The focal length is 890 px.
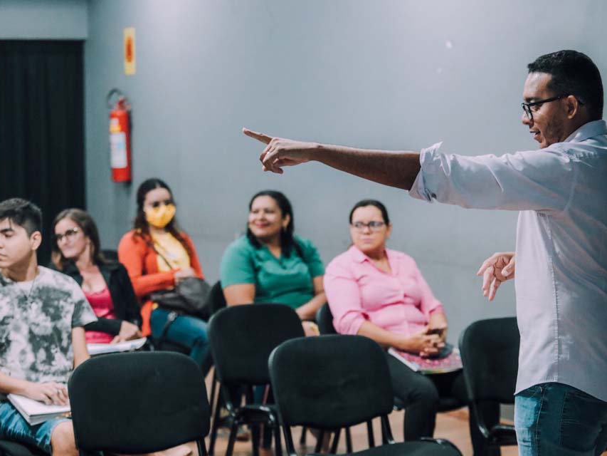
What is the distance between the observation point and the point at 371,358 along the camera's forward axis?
10.4ft

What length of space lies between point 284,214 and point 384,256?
0.61 meters

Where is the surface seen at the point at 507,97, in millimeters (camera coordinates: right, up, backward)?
(1046, 669, -4551)

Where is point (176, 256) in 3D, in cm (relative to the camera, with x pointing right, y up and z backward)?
(-71, -16, -498)

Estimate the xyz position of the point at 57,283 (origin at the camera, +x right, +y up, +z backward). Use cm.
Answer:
(-88, -20, -319)

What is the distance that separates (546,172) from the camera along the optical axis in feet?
5.89

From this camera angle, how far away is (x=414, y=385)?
359 centimetres

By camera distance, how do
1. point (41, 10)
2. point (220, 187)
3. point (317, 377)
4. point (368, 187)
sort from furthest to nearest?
1. point (41, 10)
2. point (220, 187)
3. point (368, 187)
4. point (317, 377)

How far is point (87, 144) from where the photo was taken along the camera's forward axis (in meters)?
8.53

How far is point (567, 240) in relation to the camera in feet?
6.10

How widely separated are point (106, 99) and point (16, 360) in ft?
17.8

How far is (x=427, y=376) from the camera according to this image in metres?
3.70

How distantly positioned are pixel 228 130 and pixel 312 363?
3.83 m

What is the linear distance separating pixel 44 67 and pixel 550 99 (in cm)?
701

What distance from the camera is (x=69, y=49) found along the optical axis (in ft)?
27.6

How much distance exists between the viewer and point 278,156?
5.74ft

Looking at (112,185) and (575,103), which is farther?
(112,185)

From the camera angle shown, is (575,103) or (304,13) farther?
(304,13)

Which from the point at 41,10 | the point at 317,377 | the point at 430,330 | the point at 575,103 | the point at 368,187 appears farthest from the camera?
the point at 41,10

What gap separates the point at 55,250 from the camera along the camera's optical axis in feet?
14.4

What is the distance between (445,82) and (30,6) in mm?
4608

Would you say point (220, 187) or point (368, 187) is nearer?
point (368, 187)

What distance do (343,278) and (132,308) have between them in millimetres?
1111
